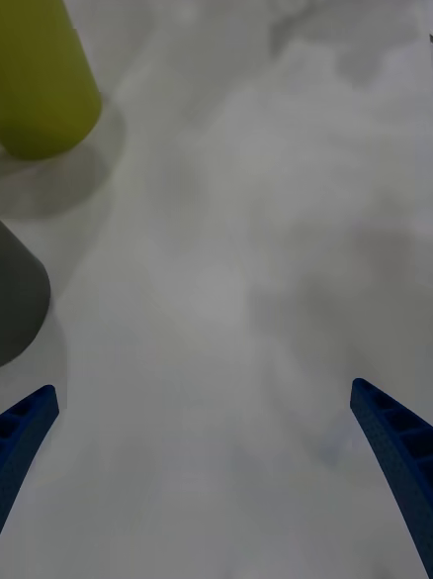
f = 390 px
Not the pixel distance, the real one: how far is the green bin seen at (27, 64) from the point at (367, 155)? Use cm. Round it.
Roughly 38 centimeters
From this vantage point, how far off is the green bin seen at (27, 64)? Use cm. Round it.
Roughly 40 centimeters
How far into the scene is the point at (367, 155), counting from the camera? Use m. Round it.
Roughly 0.44 meters
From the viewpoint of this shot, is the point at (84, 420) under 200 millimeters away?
No
